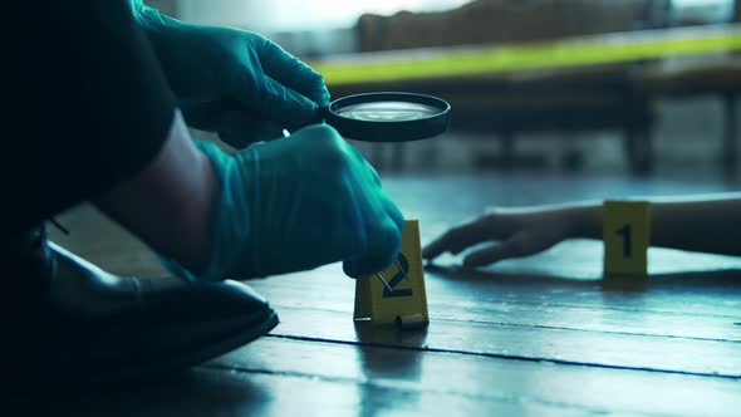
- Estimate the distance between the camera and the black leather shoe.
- 68.1 cm
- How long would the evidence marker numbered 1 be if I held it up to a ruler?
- 6.6 cm
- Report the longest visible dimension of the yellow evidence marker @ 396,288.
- 7.6 cm
